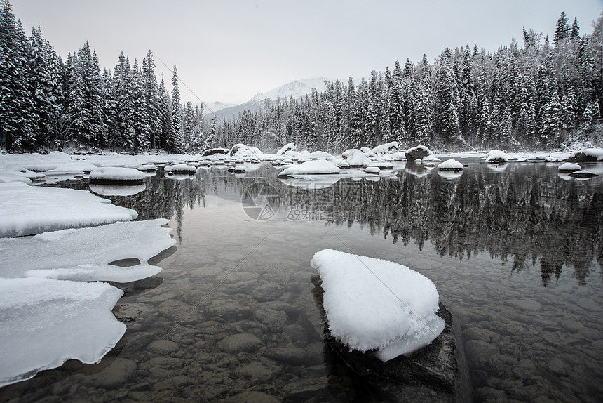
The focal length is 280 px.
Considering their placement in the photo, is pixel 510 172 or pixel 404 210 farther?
pixel 510 172

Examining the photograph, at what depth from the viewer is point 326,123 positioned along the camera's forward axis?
206 feet

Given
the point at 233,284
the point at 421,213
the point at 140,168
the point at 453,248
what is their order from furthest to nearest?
the point at 140,168, the point at 421,213, the point at 453,248, the point at 233,284

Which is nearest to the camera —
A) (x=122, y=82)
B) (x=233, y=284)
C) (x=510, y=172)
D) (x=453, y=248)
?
(x=233, y=284)

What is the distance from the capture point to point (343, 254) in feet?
12.5

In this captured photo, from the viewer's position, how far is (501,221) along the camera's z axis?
22.3 ft

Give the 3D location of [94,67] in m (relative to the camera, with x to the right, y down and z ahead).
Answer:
(-28.77, -18.65, 39.31)

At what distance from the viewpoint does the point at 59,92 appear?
3406 cm

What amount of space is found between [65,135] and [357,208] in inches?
1629

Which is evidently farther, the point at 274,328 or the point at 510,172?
the point at 510,172

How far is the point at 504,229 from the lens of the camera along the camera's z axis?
616 cm

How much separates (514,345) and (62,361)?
3.85 m

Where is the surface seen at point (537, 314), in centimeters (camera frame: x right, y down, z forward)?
(253, 121, 304)

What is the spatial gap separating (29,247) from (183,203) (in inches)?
216

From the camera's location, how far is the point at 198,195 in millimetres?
11906

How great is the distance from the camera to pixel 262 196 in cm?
1156

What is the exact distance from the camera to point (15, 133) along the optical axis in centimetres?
2894

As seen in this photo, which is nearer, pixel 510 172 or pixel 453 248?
pixel 453 248

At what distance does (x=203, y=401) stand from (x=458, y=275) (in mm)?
3555

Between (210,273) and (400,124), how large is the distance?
4681 cm

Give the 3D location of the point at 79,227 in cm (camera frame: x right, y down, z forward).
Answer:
(-458, 54, 585)

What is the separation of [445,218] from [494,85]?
177ft

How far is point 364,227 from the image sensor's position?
6.77m
